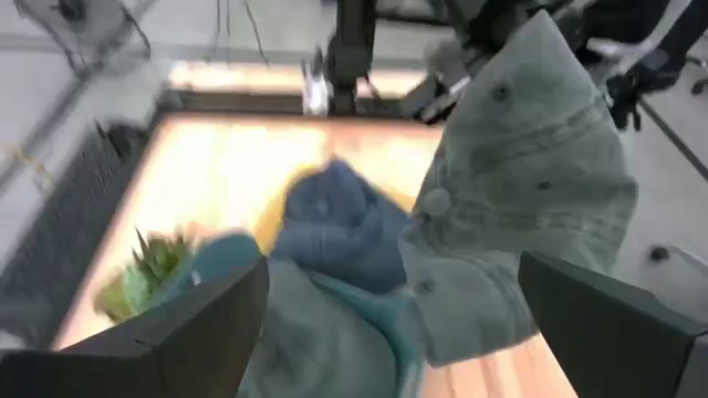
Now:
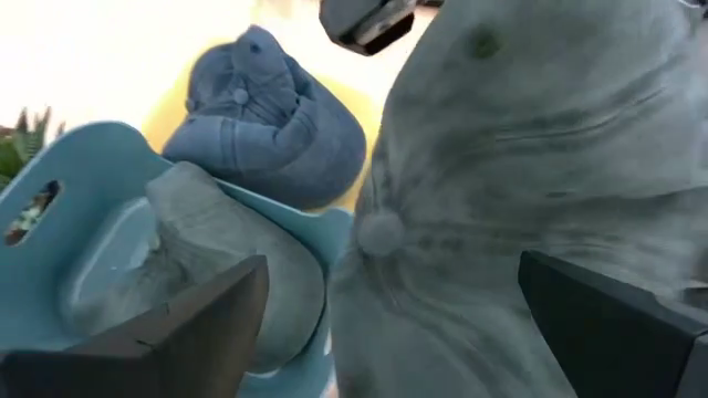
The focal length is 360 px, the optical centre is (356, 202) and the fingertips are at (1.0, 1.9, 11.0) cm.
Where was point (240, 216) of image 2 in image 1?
[325, 299]
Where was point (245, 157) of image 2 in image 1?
[328, 251]
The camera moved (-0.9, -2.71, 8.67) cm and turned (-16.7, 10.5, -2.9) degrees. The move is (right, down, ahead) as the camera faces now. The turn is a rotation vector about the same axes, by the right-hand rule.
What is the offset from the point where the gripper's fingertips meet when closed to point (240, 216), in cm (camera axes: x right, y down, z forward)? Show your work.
Match in image 1: (325, 299)
Lens distortion: small
With the camera's turn undone = (325, 299) rotated by (16.7, -10.5, 2.9) degrees = (256, 190)
Disparity in y = 190 - 216 = -26 px
Pixels from centre = 190 - 202 = -12 px
Depth = (focal length * move down - pixels from centre * move ahead) / disparity = (360 * (-2.71) - (-12) * 8.67) / (-26) = (-975.6 - (-104.04)) / (-26) = -871.56 / (-26) = 33.5 cm
Right of the camera = (x - centre x) * depth / focal length = (240 - 356) * 33.5 / 360 = -10.8 cm
Down from the camera = (y - centre y) * depth / focal length = (216 - 202) * 33.5 / 360 = 1.3 cm
Offset = (right, down, depth) - fingertips = (-10.8, 1.3, 33.5) - (1.0, 1.9, 11.0) = (-11.8, -0.6, 22.5) cm
Between the fingers? no
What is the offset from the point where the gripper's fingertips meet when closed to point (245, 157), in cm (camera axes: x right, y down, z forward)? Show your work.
Match in image 1: (328, 251)
Lens distortion: small, but the parallax is too slight for a reliable depth
Estimated depth ≈ 34.1 cm
Right of the camera ≈ -10.7 cm
Down from the camera ≈ -4.3 cm
Offset = (right, down, depth) - fingertips = (-10.7, -4.3, 34.1) - (1.0, 1.9, 11.0) = (-11.7, -6.2, 23.1) cm
Between the fingers? no
